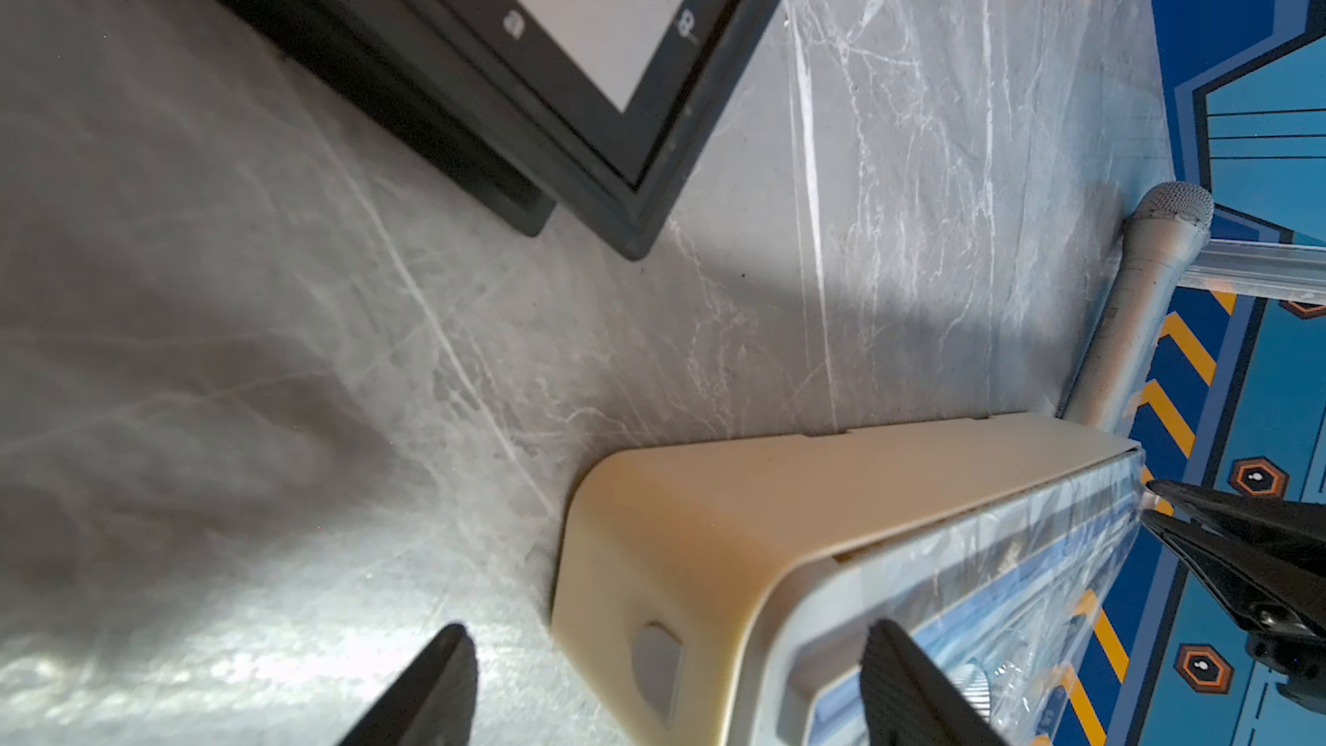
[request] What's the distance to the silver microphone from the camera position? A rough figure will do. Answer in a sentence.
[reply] The silver microphone lies at roughly 0.41 meters from the camera.
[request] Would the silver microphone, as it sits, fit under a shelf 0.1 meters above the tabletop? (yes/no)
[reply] Yes.
